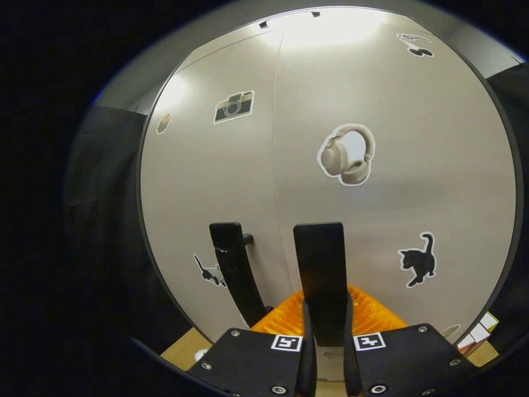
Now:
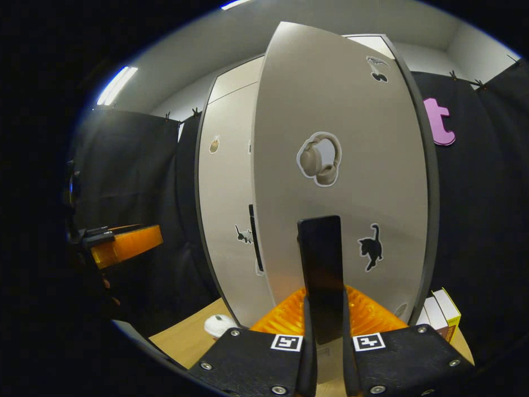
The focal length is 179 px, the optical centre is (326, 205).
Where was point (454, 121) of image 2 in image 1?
hidden
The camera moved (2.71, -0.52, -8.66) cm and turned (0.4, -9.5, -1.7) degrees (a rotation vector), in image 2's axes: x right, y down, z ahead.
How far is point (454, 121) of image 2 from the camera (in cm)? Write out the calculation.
Match in image 1: hidden, so can't triangulate
Depth by eye: about 53.5 cm
